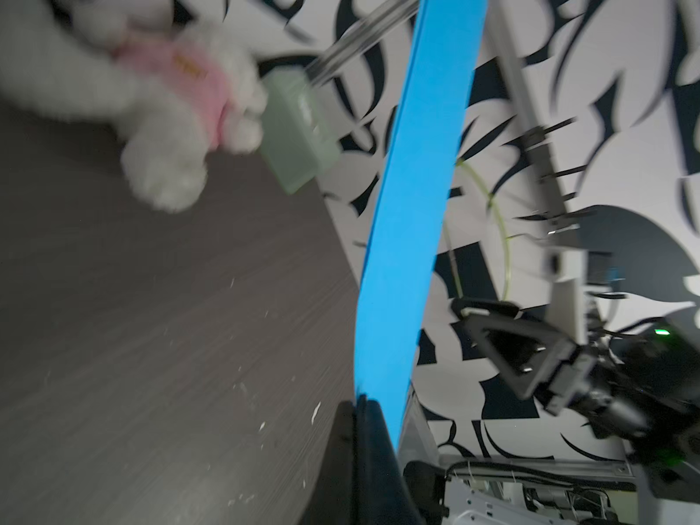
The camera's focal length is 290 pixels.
> To center the white plush toy on the gripper's axis, what sideways and vertical motion is required in millimeters? Positive means right and up.
(-198, 91)
> please estimate depth for the white plush toy
Measure in millimeters.
331
